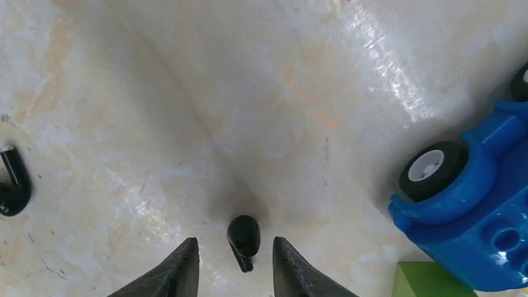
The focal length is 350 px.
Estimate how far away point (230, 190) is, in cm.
15.5
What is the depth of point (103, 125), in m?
0.147
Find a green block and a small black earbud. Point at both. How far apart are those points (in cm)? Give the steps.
Green block: at (428, 293), depth: about 14.5 cm
Small black earbud: at (10, 197), depth: about 15.5 cm
Gap in the image plane: about 18.8 cm
Depth gap = 15.5 - 14.5 = 1.0 cm
Straight-line distance = sqrt(gap in the image plane^2 + depth gap^2) = sqrt(18.8^2 + 1.0^2) = 18.8 cm
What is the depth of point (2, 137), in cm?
15.3
